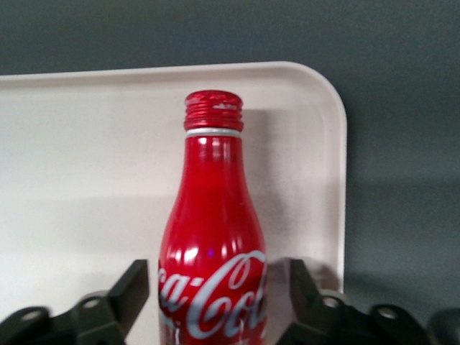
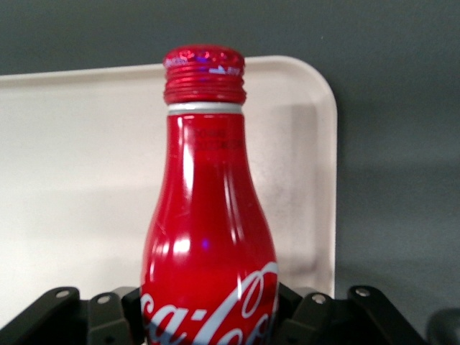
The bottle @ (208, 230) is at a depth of 8.9 centimetres.
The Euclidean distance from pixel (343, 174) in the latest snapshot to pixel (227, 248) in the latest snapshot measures 11.3 centimetres.
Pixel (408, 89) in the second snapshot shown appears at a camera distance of 16.6 centimetres.
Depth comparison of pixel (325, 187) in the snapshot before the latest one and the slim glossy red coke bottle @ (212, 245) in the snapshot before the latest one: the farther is pixel (325, 187) in the snapshot before the latest one.
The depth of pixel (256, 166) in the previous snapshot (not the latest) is 17.1 centimetres.
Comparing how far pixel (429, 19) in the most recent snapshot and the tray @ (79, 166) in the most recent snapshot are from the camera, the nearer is pixel (429, 19) in the most recent snapshot.
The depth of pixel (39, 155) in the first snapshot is 19.4 centimetres.
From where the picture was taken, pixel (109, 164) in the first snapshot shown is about 18.5 centimetres away.
